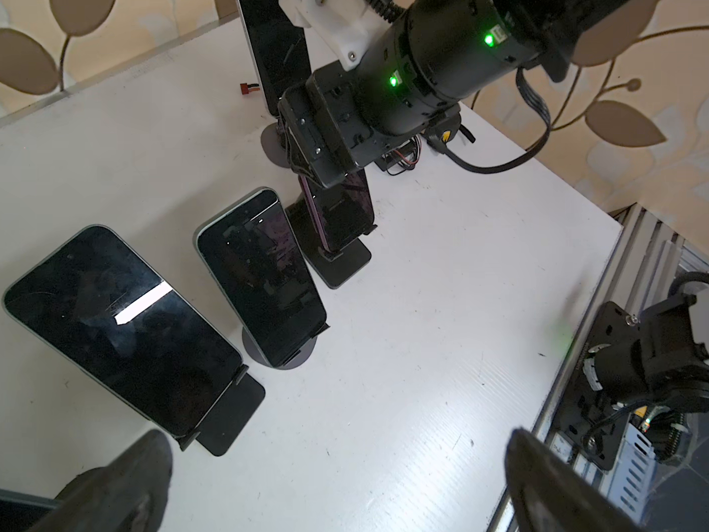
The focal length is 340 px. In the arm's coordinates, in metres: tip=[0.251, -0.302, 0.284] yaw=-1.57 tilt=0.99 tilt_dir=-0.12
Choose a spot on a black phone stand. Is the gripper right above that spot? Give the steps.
Black phone stand: pixel (222, 424)
Spot straight below the gripper: (287, 456)
Gap right in the image ≈ -0.065 m
Gap up in the image ≈ 0.026 m
Image right, in the arm's axes = (cos(yaw), sin(yaw)) = (cos(-1.57), sin(-1.57)) = (0.001, -1.000)
Image up, in the arm's axes = (-sin(yaw), cos(yaw)) = (1.000, 0.001)
Move = gap right × image right + gap up × image up = -0.065 × (0.001, -1.000) + 0.026 × (1.000, 0.001) = (0.026, 0.065) m
Goal = tip + move = (0.251, -0.302) + (0.026, 0.065) = (0.277, -0.237) m
Distance to move = √(0.026² + 0.065²) = 0.070 m
Lined up (within 0.02 m)? 0.070 ≥ 0.02, so no
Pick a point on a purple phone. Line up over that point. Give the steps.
Purple phone: pixel (338, 206)
Spot straight below the gripper: (287, 456)
Gap right in the image ≈ 0.034 m
Gap up in the image ≈ 0.215 m
Image right, in the arm's axes = (cos(yaw), sin(yaw)) = (cos(-1.57), sin(-1.57)) = (0.001, -1.000)
Image up, in the arm's axes = (-sin(yaw), cos(yaw)) = (1.000, 0.001)
Move = gap right × image right + gap up × image up = 0.034 × (0.001, -1.000) + 0.215 × (1.000, 0.001) = (0.215, -0.034) m
Goal = tip + move = (0.251, -0.302) + (0.215, -0.034) = (0.466, -0.336) m
Distance to move = √(0.215² + (-0.034)²) = 0.218 m
Already lined up (within 0.02 m)? 0.218 ≥ 0.02, so no
